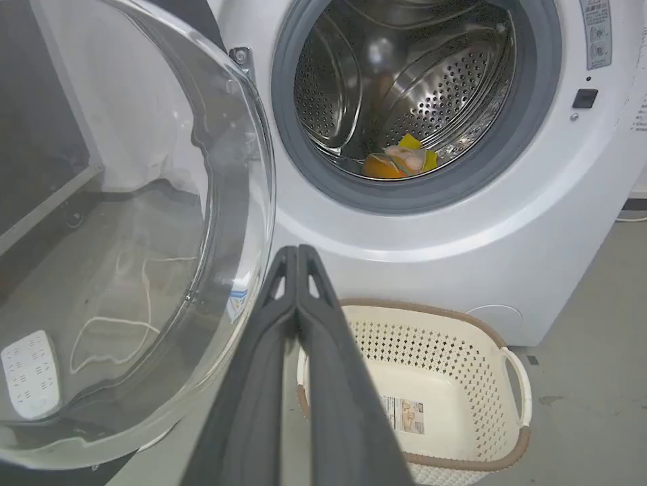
Question: How far away does the spot at <362, 271> sit from the point where this was shot?
(A) 72.2 inches
(B) 22.3 inches
(C) 40.1 inches
Answer: B

Question: checking depth order, the spot at <599, 32> or the spot at <547, 381> nearer the camera?
(A) the spot at <547, 381>
(B) the spot at <599, 32>
Answer: B

Question: Between the spot at <354, 116> and the spot at <567, 108>, what's the distance?
(A) 9.5 inches
(B) 18.9 inches
(C) 4.7 inches
Answer: B

Question: Judging by depth only, is the spot at <334, 175> nearer to the viewer than the spot at <354, 116>?
(A) Yes
(B) No
Answer: A

Question: how far away is the spot at <567, 108> from the camera in this shot
(A) 37.9 inches
(B) 15.9 inches
(C) 58.6 inches
(D) 24.6 inches
Answer: B

Question: Say the depth of the spot at <302, 163>.
(A) 18.6 inches
(B) 9.7 inches
Answer: A

Question: How distant is the spot at <302, 163> from the spot at <547, 381>?
(A) 23.7 inches
(B) 35.9 inches
Answer: A

